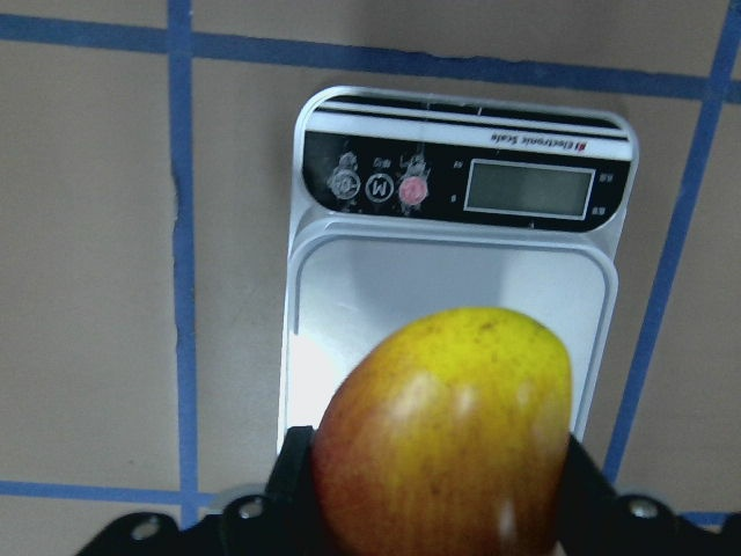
[request] What's the camera depth reading for the display at (x=511, y=188)? Use cm. Return JSON.
[reply] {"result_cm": 22.9}
[request] For my lab report, what is the width of the display at (x=511, y=188)? Use cm. Return JSON.
[reply] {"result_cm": 2.1}
[request] Tell me the actual length of the display at (x=511, y=188). Use cm. Return JSON.
[reply] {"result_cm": 5.3}
